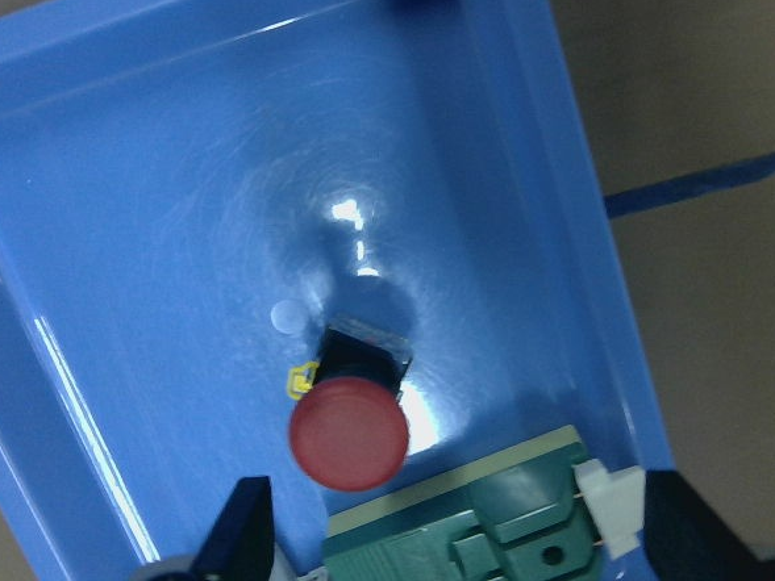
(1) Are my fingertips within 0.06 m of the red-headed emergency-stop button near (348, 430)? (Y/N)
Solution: Y.
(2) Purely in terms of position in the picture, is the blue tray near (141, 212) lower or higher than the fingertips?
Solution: The blue tray near (141, 212) is higher in the picture.
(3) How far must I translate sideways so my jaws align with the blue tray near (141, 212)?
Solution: Approximately 4.8 in to the left.
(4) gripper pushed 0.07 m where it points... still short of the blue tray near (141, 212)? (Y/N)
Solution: Y.
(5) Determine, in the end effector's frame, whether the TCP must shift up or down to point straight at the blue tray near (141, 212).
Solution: Move the gripper up.
